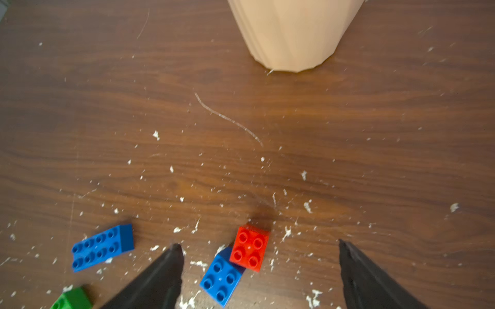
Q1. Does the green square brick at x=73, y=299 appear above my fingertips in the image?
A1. No.

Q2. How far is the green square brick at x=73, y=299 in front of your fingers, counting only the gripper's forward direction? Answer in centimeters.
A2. Approx. 5.1 cm.

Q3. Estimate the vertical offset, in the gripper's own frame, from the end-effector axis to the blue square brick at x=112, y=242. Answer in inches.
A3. The gripper should go 3.9 in down.

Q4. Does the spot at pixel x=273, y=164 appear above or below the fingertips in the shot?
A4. The spot at pixel x=273, y=164 appears above the fingertips in the shot.

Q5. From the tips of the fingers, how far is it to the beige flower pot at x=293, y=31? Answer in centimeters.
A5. roughly 20.7 cm

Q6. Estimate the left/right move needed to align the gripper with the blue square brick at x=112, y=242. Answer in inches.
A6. 7.1 in to the left or so.

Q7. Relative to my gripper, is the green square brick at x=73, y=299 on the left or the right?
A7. It's left for the green square brick at x=73, y=299.

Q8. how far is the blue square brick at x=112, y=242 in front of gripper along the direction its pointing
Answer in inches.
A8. Roughly 3.3 in ahead of the tips.

